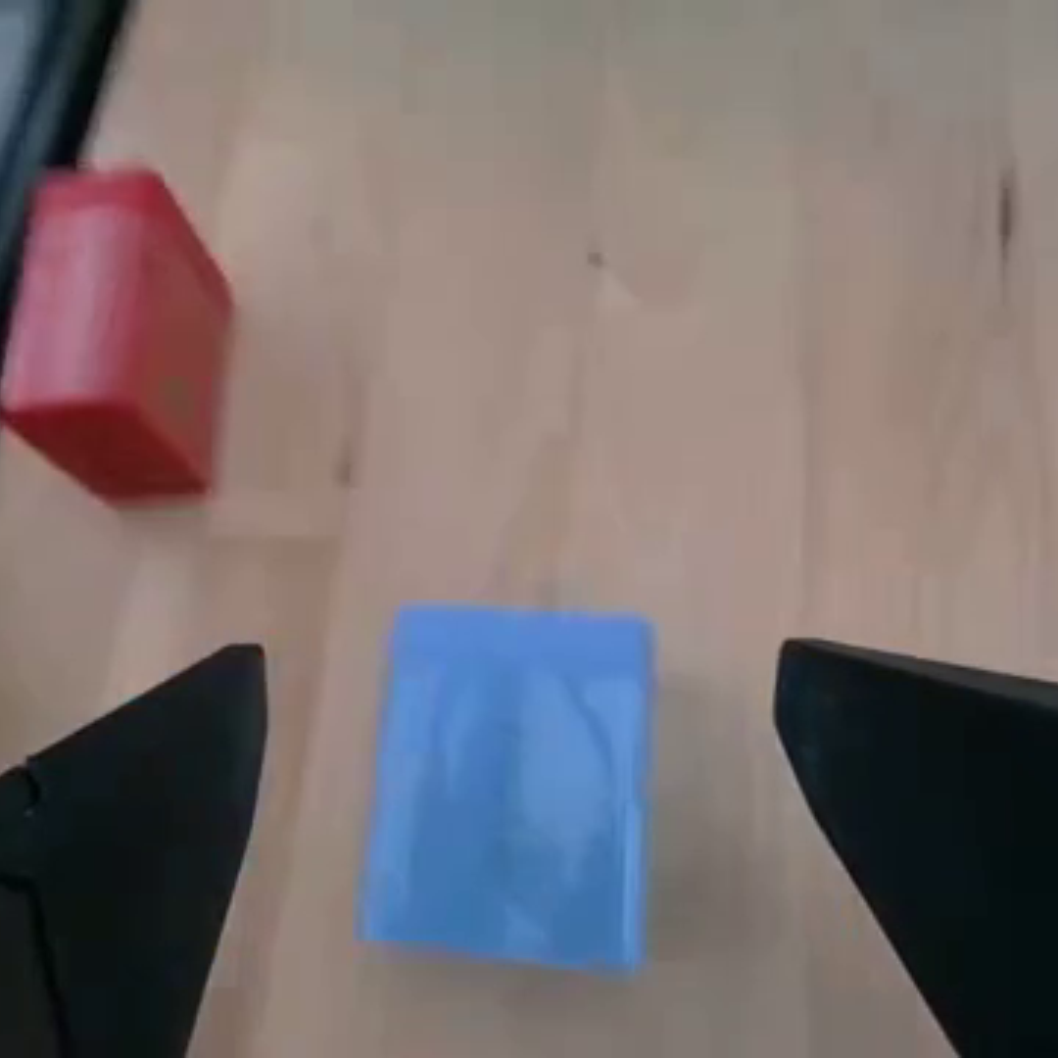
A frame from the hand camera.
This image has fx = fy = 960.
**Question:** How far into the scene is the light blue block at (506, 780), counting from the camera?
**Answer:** roughly 15.1 cm

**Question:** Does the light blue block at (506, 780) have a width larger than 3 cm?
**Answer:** yes

